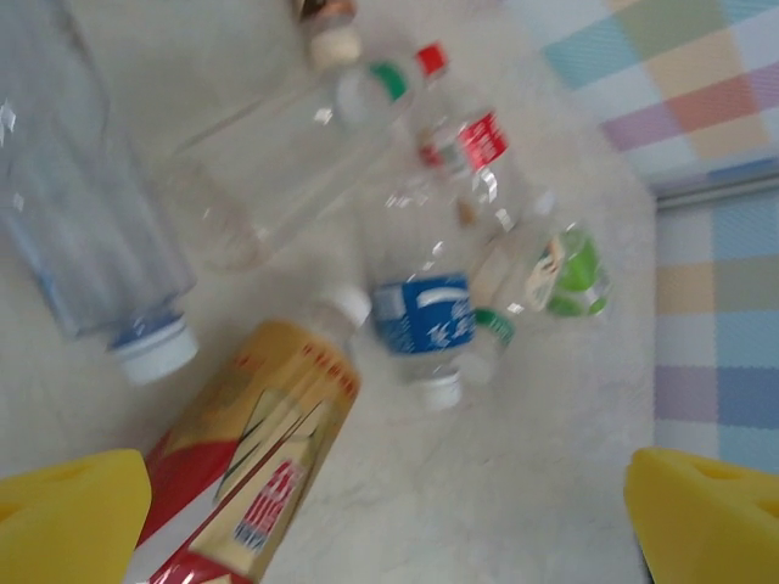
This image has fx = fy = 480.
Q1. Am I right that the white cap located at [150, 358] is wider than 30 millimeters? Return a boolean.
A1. False

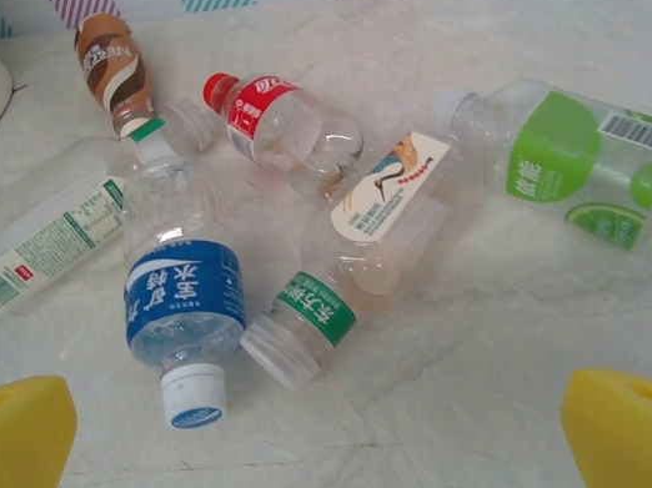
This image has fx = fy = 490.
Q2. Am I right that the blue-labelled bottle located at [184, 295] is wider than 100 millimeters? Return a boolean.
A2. False

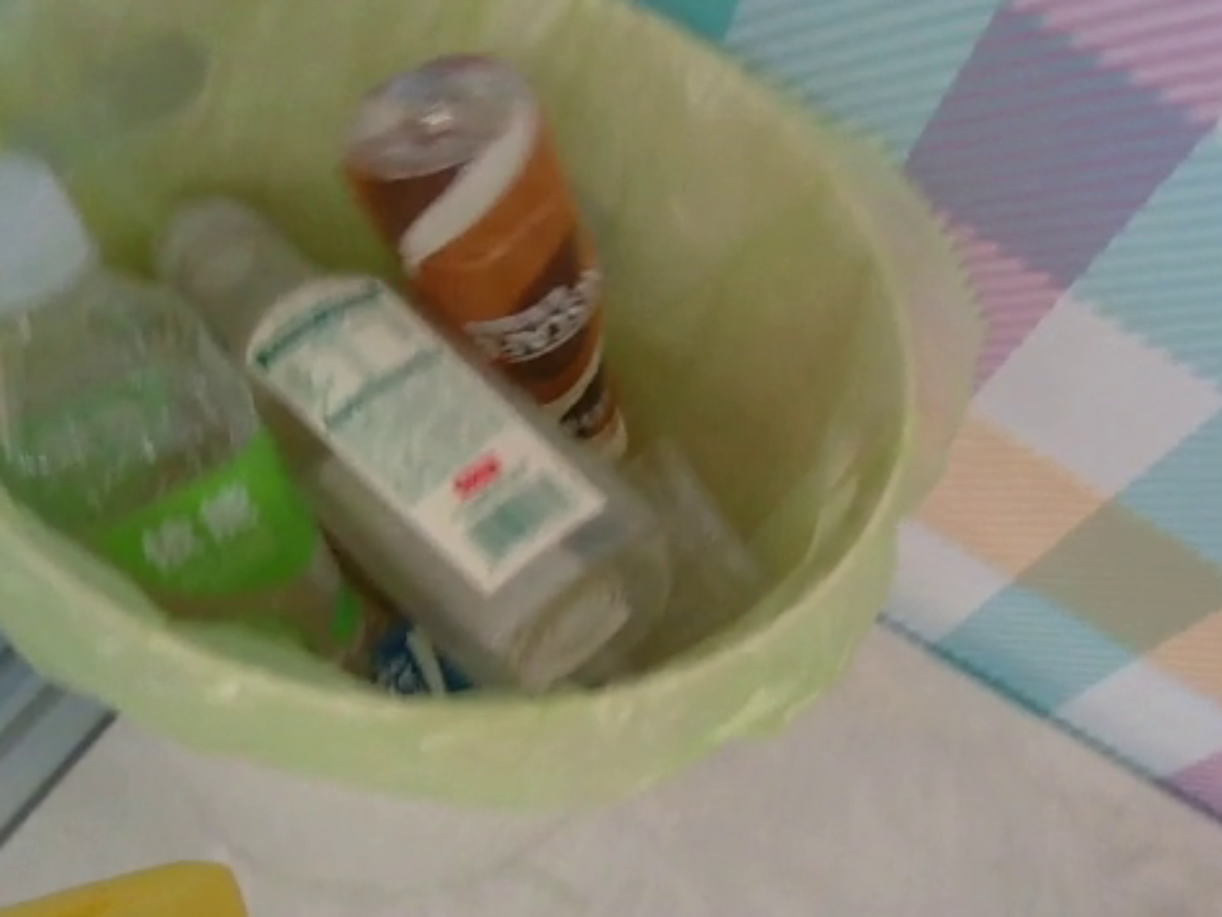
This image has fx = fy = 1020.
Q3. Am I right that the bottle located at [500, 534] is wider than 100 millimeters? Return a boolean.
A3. False

